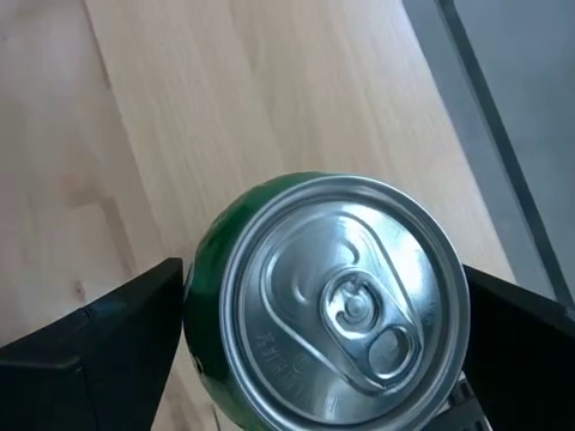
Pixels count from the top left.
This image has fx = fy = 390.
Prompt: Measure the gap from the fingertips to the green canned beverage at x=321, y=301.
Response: roughly 0.033 m

